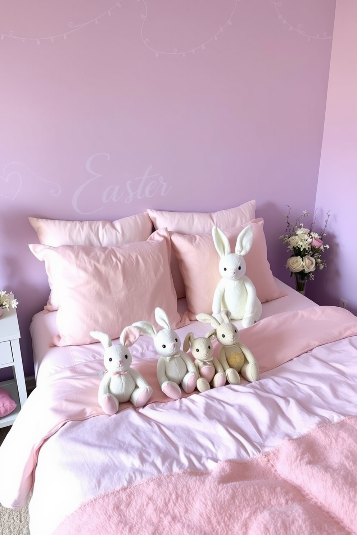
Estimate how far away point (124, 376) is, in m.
1.41
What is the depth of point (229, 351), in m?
1.56
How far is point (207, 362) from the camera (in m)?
1.51
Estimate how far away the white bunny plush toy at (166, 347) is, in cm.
148.3
